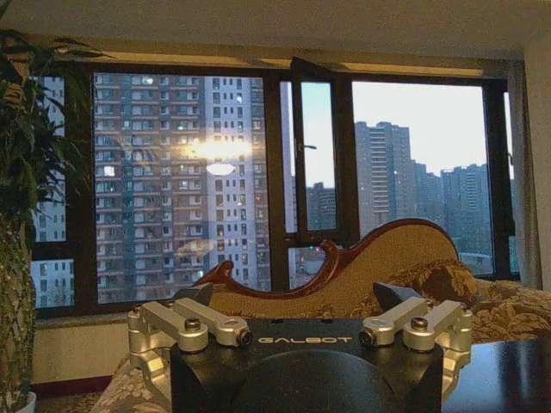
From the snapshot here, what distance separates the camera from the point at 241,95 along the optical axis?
2.240 metres

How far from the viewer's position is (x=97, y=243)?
6.712 feet

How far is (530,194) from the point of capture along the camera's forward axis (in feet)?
7.399

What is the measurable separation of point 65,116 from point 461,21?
230.1 centimetres

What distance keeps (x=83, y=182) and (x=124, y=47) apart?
32.17 inches

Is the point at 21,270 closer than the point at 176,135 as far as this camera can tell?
Yes

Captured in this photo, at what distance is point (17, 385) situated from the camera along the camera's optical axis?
1.356 m

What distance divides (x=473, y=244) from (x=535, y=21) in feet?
4.738

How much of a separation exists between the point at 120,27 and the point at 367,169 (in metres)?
1.693

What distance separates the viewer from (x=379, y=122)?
2.410 metres

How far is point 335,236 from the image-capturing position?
231.0cm

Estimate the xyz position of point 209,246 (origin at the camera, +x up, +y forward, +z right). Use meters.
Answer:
(-0.236, 2.194, -0.429)

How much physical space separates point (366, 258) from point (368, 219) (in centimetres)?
71.7

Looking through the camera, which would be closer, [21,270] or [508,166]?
[21,270]

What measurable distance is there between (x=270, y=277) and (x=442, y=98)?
1.814 metres

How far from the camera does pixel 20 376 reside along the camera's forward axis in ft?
4.499

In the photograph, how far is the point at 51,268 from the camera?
6.507ft

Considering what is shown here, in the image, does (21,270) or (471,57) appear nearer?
(21,270)

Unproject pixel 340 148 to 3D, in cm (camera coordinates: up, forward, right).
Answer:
(42.4, 234.4, 44.3)

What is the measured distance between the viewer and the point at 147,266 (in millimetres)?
2111

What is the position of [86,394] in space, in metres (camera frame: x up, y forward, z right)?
(-1.033, 1.881, -1.058)
